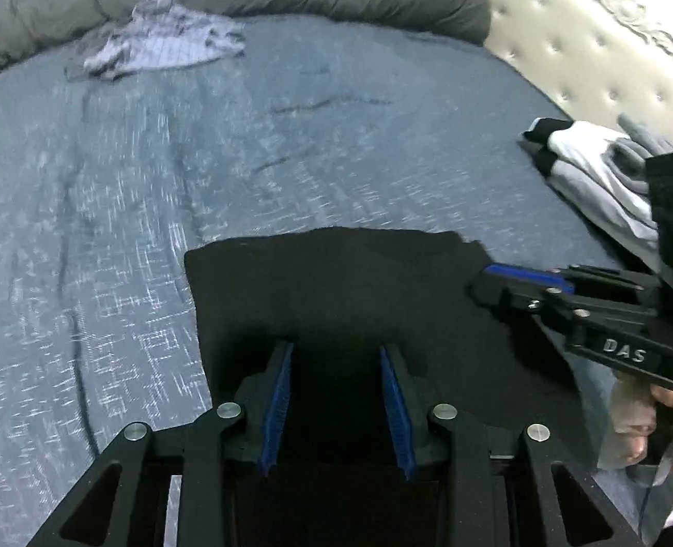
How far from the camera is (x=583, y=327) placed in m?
0.110

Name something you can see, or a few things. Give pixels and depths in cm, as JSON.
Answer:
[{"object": "bed", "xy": [76, 232], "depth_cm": 18.4}]

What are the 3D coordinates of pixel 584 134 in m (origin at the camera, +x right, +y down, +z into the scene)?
(0.370, -0.205, 0.342)

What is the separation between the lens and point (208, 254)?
0.607 feet

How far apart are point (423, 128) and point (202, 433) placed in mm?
408

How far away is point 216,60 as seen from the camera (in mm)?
358

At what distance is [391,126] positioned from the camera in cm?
35.7

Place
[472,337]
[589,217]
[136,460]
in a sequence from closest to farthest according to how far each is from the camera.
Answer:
[136,460], [472,337], [589,217]

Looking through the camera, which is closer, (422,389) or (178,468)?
(178,468)

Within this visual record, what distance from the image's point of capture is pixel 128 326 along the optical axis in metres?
0.168

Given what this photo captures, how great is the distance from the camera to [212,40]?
367 mm

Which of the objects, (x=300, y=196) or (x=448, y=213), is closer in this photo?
(x=300, y=196)

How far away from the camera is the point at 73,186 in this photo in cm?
20.2

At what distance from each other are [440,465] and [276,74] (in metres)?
0.442

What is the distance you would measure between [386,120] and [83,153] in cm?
34.2

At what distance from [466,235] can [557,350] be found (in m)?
0.143

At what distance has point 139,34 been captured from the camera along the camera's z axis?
1.026 feet

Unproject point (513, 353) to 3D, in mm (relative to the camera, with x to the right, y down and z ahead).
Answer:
(111, 51, 177)
